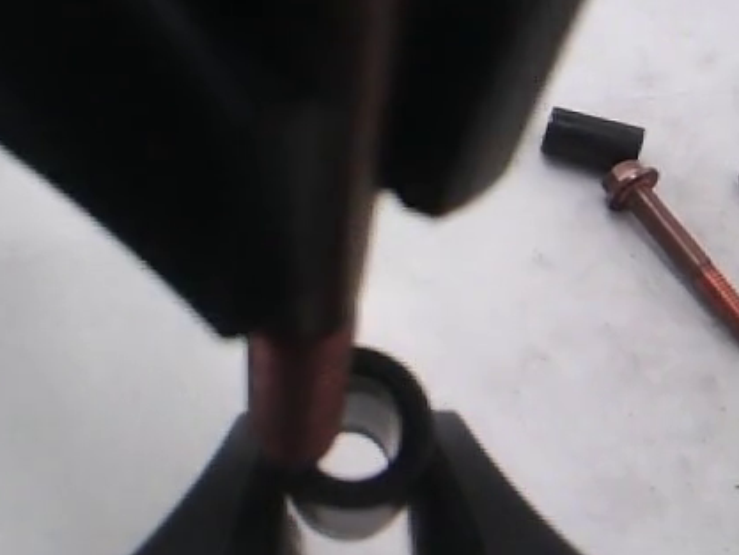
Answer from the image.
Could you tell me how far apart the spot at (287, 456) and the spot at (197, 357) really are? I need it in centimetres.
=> Looks like 19.0 cm.
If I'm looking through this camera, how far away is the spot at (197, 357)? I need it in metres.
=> 0.278 m.
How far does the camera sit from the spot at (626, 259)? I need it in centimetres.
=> It's roughly 30.3 cm from the lens.
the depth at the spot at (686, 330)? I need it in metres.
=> About 0.287 m from the camera.
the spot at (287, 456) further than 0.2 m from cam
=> No.
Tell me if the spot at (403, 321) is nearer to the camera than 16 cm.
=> No.
